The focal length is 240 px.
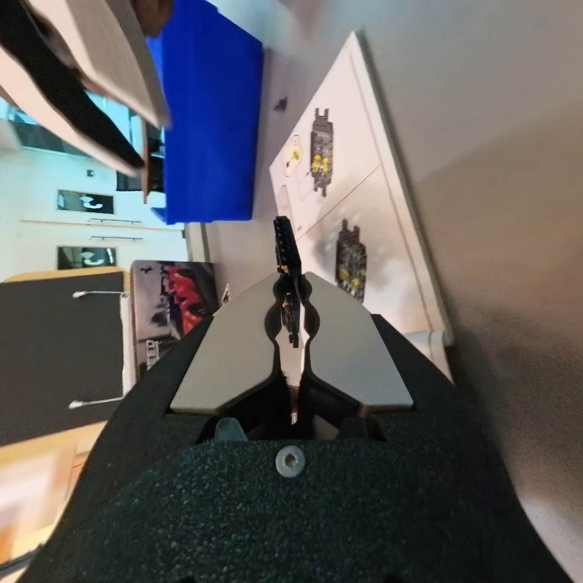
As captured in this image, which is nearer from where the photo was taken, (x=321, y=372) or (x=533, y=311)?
(x=321, y=372)

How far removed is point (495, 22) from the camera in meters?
0.100

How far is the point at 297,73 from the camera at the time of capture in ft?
0.725

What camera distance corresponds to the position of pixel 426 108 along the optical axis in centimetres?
12.5

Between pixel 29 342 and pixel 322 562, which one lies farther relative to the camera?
pixel 29 342

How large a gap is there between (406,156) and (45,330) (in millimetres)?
629

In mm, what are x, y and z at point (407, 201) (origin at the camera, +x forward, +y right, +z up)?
(135, 64, 50)

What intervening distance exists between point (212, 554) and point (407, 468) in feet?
0.122

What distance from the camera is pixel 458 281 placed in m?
0.116

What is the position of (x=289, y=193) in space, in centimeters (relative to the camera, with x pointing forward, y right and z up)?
(24.2, -0.2, 9.7)

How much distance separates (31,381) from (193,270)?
1.095ft

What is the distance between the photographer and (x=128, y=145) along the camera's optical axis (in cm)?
9.9

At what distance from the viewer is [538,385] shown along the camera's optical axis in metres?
0.094

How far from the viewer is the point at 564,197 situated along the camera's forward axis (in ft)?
0.281

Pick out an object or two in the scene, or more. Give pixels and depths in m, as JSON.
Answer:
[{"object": "thin black brick-built assembly", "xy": [285, 246], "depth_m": 0.142}, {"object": "open white instruction booklet", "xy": [363, 177], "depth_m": 0.160}]

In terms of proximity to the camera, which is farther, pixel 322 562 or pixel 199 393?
pixel 199 393

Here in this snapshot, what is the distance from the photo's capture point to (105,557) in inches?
1.53

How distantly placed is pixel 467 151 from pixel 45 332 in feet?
2.138
